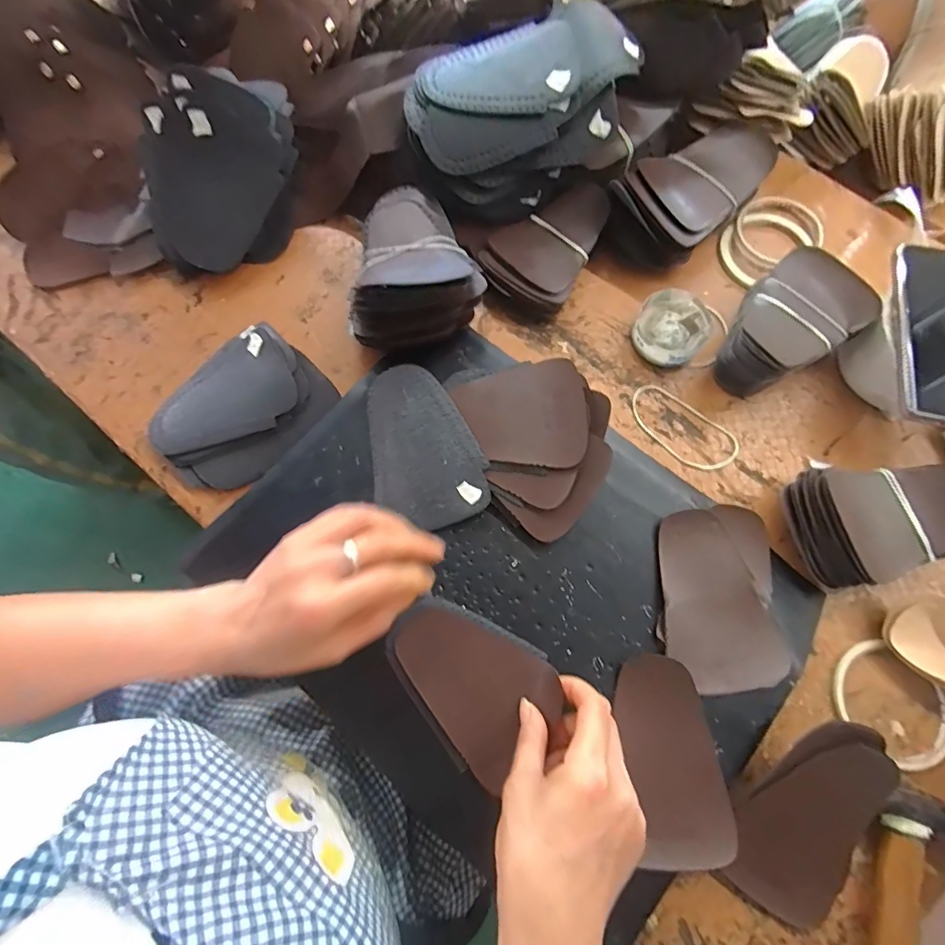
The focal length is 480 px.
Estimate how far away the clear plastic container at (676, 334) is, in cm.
44.7
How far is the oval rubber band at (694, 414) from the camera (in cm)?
43.2
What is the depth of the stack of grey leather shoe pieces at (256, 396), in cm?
42.1
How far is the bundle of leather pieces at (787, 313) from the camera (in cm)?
42.5
